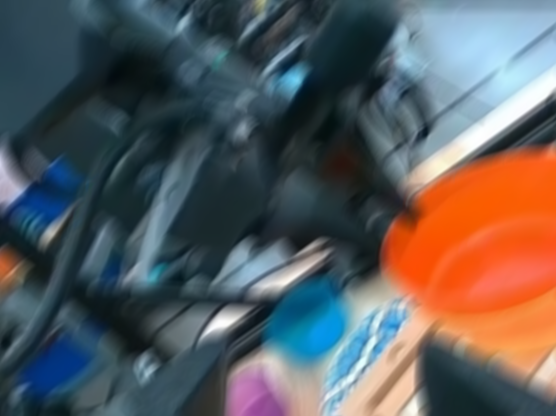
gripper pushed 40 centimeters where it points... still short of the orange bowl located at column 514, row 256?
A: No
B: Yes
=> A
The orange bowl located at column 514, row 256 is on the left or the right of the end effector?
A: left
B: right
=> B
